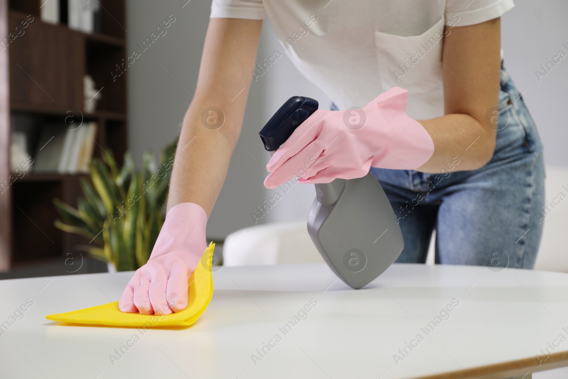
Who's closer to the camera, the blue jeans located at (478,198) or the pink rubber glove located at (351,142)?
[1] the blue jeans
[2] the pink rubber glove
[2] the pink rubber glove
What's the as-the-crow-flies distance from the black spray nozzle located at (287,121) to the pink rubber glove located at (351,142)?
[1] 0.19m
[2] 0.05m
[3] 0.10m
[4] 0.02m
[3] 0.10m
By what amount is the spot at pixel (497,192) deeper than the black spray nozzle located at (287,121)?
[1] 0.09m
[2] 0.35m
[3] 0.18m
[4] 0.04m
[2] 0.35m
Find the depth of the spot at pixel (304,152).
[1] 1.00m
[2] 1.87m
[3] 0.54m
[1] 1.00m
